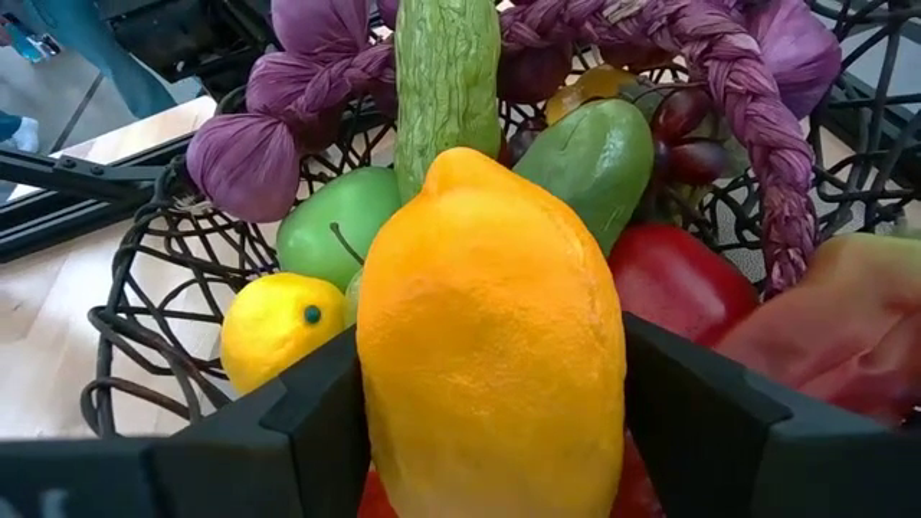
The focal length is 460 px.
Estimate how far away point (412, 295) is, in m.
0.079
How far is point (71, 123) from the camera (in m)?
2.541
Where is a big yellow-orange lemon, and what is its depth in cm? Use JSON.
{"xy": [490, 346], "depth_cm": 7.7}
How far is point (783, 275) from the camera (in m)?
0.137
